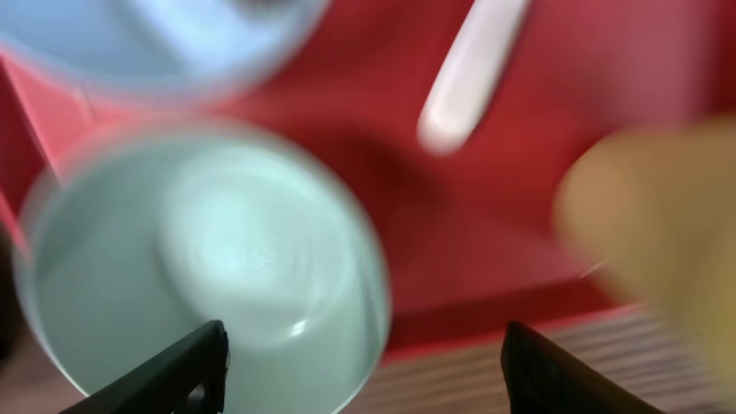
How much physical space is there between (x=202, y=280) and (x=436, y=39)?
140 millimetres

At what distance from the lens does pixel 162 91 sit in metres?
0.145

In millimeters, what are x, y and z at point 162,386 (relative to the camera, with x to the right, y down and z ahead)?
(-37, 32, 66)

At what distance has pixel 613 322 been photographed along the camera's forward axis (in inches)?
7.04

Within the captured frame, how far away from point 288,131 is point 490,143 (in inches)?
3.24

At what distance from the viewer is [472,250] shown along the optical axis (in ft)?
0.545

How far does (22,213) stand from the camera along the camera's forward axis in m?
0.144

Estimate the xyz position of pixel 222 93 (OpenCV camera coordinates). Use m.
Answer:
(-0.057, -0.045, 0.145)

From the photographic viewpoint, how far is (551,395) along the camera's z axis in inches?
2.84

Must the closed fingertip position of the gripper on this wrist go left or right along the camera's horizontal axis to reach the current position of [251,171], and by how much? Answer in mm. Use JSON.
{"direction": "left", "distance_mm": 46}

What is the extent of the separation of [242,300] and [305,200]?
5.6 cm

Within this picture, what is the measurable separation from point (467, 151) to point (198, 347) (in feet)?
0.391

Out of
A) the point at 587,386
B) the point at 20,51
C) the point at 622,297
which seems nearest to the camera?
the point at 587,386

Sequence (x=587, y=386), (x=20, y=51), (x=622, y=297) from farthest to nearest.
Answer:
1. (x=622, y=297)
2. (x=20, y=51)
3. (x=587, y=386)

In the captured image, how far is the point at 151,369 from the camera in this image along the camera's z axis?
0.067 meters

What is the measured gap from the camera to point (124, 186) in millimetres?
136

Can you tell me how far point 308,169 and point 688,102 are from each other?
15.5 centimetres

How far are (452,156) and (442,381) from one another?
0.371 feet

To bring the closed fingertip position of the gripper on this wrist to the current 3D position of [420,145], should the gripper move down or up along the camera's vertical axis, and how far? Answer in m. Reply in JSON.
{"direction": "up", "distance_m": 0.059}

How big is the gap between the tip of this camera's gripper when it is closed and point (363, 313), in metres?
0.076

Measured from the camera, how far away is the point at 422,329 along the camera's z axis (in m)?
0.175

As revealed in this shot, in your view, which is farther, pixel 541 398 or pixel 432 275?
pixel 432 275

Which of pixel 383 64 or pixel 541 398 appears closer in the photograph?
pixel 541 398

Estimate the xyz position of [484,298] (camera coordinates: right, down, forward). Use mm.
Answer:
(54, 42, 173)

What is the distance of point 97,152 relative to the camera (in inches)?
5.94

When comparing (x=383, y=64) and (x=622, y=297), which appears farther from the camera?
(x=622, y=297)

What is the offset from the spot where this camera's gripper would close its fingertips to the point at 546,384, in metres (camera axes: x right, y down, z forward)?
(0.036, 0.001, -0.022)
